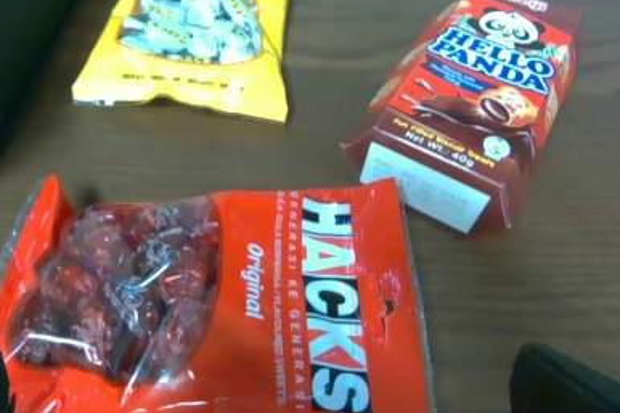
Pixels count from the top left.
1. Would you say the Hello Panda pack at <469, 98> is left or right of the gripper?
right
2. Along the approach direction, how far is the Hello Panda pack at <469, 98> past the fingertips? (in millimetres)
around 160 millimetres
